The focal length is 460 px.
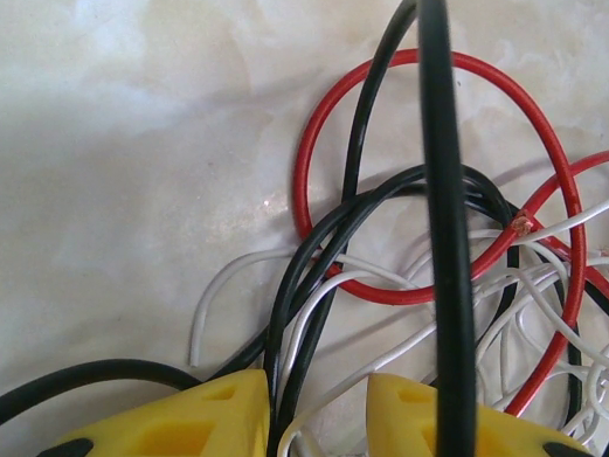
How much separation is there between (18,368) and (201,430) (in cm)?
3.5

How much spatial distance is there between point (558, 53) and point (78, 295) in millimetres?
158

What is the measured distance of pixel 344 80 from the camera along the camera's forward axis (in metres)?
0.108

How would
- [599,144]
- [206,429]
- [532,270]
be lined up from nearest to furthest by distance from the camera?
[206,429], [532,270], [599,144]

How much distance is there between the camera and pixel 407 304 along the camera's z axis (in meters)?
0.112

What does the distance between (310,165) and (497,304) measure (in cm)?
6.9

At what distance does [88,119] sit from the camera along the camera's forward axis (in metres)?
0.086

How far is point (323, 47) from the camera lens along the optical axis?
10.9cm

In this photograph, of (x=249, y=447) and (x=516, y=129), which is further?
(x=516, y=129)

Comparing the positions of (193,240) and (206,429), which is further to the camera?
(193,240)

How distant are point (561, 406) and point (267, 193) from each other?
0.117 meters

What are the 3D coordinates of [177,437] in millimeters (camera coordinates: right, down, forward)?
(-20, 33, 73)

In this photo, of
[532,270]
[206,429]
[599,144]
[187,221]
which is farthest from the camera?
[599,144]

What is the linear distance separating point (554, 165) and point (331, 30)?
0.075 metres

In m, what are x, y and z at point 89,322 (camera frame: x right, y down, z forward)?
(-0.039, 0.017, 0.085)

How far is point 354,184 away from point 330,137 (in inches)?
0.50

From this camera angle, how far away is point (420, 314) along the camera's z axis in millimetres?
118

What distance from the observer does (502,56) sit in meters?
0.137

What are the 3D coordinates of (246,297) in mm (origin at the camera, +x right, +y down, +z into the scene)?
(-12, 15, 98)

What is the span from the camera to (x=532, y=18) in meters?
0.145

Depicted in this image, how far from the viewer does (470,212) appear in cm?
12.6

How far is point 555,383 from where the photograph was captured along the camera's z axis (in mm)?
141

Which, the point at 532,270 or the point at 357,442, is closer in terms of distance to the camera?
the point at 357,442
